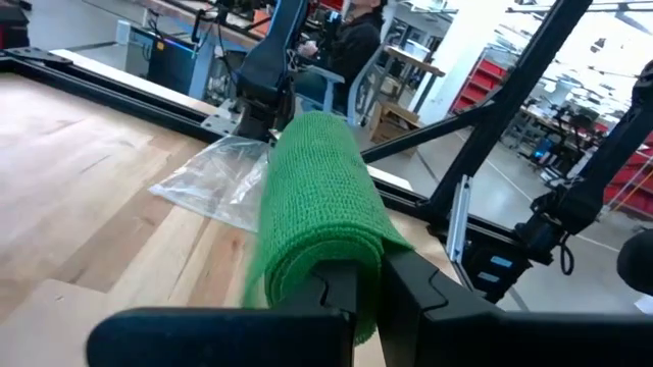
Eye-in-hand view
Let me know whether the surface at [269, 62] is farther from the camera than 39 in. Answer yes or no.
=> no
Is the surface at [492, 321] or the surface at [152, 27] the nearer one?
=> The surface at [492, 321] is in front.
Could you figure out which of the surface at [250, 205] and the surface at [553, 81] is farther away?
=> It's the surface at [553, 81].
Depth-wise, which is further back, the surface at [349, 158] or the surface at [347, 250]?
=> My answer is the surface at [349, 158].
